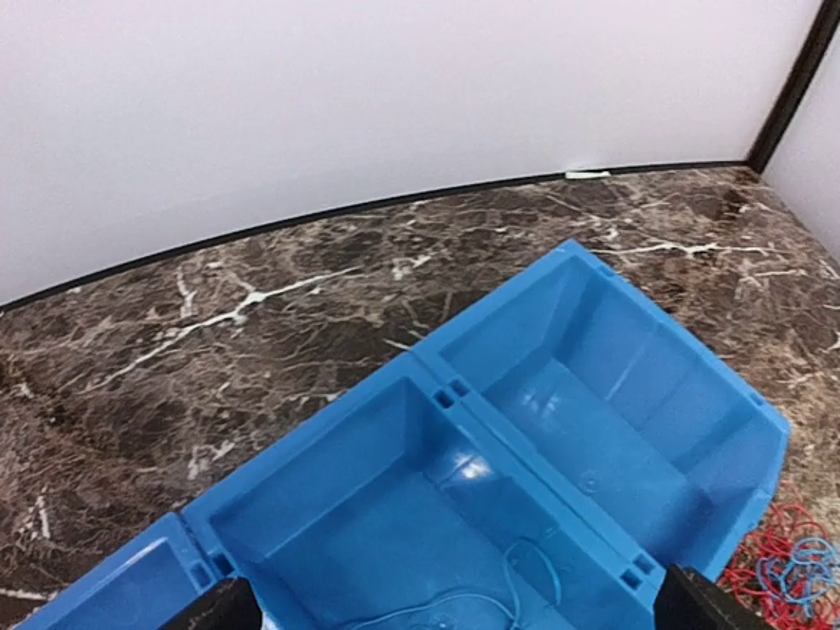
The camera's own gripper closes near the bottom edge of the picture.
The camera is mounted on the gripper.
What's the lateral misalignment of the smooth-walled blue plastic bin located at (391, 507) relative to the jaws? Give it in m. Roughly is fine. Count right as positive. -0.04
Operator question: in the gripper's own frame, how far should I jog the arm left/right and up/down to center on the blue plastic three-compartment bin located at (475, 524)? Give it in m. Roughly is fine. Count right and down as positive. 0.01, 0.15
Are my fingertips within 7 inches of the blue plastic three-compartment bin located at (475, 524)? No.
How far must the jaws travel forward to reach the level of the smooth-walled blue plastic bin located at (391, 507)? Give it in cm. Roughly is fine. 20
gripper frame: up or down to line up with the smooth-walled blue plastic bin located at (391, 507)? down
